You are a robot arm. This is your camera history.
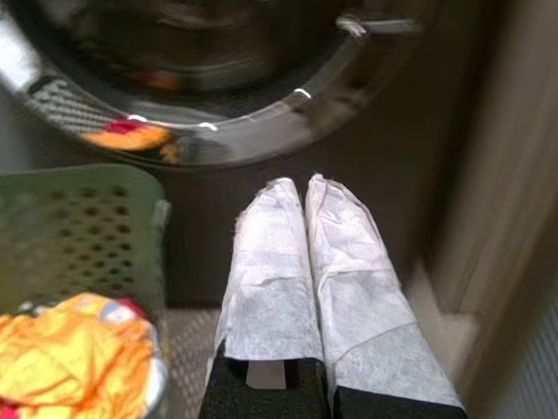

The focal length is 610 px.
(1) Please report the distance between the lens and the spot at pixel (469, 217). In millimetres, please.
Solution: 823
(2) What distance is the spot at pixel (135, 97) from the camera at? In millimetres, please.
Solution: 686
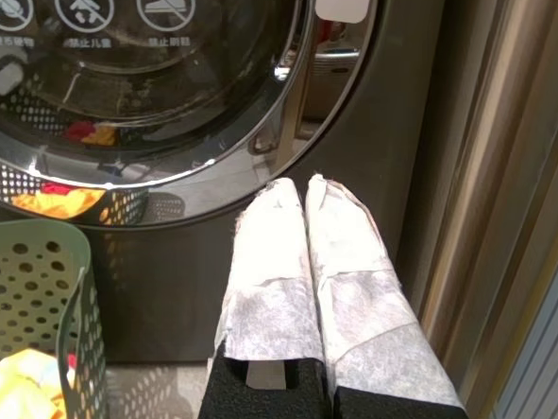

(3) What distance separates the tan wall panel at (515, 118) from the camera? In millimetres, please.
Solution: 578
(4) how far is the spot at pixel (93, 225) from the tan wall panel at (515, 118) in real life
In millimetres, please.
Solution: 452
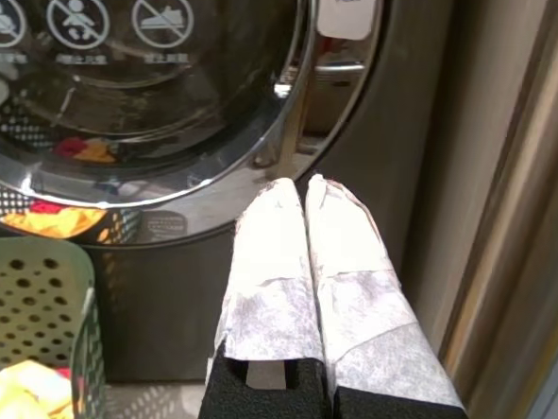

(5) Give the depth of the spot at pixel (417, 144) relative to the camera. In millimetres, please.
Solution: 625
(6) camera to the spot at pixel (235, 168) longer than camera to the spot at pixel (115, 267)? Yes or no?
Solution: no
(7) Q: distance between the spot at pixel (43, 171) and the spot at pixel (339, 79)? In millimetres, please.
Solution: 307
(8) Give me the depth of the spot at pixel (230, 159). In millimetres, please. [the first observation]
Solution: 731
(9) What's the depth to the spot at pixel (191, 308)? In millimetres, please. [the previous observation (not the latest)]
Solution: 786
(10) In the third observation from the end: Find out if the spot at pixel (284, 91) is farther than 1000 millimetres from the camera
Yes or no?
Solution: no
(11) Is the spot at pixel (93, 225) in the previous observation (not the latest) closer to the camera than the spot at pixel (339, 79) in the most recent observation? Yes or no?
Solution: no
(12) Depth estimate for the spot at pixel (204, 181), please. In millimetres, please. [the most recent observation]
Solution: 606
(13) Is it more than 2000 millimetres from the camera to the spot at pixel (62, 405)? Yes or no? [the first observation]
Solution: no
